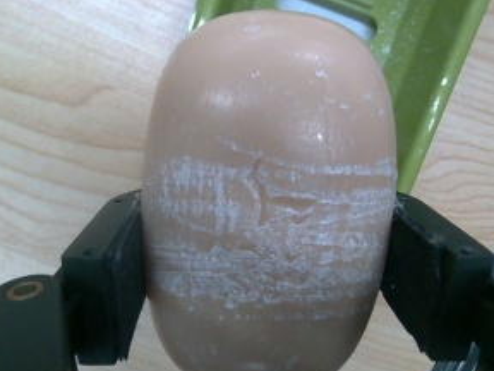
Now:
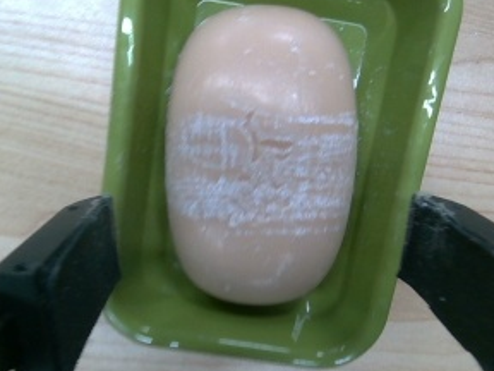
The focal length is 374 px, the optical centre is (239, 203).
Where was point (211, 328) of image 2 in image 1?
hidden
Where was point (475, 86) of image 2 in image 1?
[493, 36]
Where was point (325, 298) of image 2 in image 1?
hidden
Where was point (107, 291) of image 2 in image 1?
on the gripper
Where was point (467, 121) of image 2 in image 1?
[481, 65]
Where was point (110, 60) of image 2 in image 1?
out of view
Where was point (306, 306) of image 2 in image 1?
hidden
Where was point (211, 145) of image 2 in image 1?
moved
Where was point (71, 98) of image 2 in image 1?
out of view
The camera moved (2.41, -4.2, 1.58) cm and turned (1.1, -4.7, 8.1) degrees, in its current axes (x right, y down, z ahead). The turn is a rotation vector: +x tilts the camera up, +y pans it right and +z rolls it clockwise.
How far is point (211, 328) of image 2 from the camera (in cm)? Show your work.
Same point in image 1: hidden, so can't triangulate
Estimated depth: about 11.9 cm
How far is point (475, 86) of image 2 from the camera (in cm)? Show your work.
Same point in image 1: (493, 36)
Lens distortion: small
With the camera's turn undone = (493, 36) rotated by (-1.1, 4.7, -8.1) degrees = (510, -3)
Disparity in y = -3 - 86 = -89 px
Pixels from centre = -3 - 203 = -206 px
Depth = (focal length * move down - pixels from centre * move ahead) / disparity = (374 * (-4.2) - (-206) * 1.58) / (-89) = (-1570.8 - (-325.48)) / (-89) = -1245.32 / (-89) = 14.0 cm
